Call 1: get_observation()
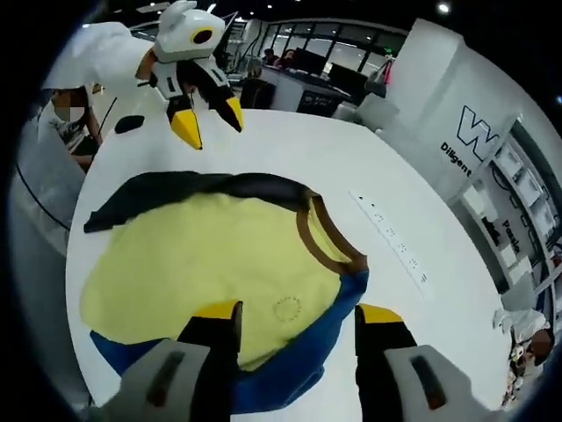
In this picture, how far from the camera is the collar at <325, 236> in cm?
27.8 centimetres

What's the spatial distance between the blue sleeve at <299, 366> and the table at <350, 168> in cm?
46.3 centimetres

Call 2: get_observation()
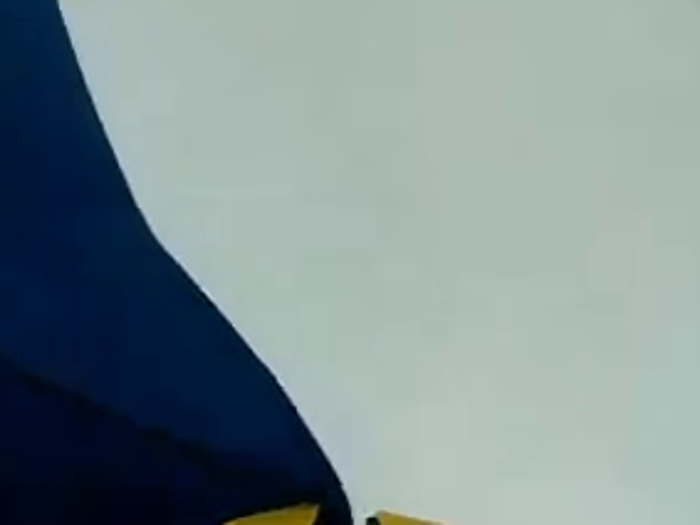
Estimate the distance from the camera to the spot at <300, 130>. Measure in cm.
15.8 centimetres

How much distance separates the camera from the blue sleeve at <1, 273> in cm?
11.0 centimetres

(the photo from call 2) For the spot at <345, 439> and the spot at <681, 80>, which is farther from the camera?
The spot at <681, 80>

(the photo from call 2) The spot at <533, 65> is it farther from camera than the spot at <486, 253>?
Yes

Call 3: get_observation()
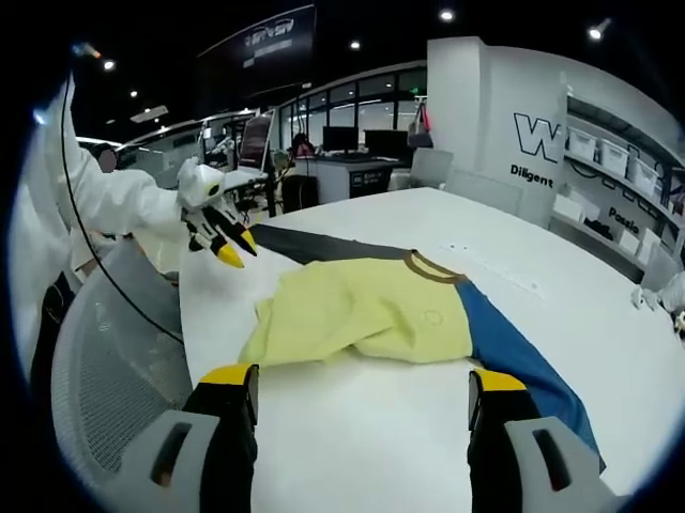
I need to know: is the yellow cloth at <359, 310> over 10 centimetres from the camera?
Yes

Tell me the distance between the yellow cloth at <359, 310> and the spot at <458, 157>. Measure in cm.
247.7 centimetres

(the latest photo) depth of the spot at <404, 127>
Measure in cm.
315.7 centimetres

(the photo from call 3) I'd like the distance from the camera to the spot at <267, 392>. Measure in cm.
21.2 centimetres

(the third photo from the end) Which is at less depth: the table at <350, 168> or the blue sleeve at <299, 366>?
The blue sleeve

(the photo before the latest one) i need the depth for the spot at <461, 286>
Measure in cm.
16.9 centimetres

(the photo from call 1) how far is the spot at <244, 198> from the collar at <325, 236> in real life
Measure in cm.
13.7 centimetres

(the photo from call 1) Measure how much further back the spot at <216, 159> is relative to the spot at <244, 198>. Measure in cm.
5.3 centimetres

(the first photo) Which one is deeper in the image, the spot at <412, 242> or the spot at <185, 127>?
The spot at <412, 242>

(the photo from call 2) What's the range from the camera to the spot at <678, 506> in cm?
19.8 centimetres

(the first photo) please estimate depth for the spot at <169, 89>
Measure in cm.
12.9 centimetres

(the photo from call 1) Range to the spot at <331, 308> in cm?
19.5 centimetres

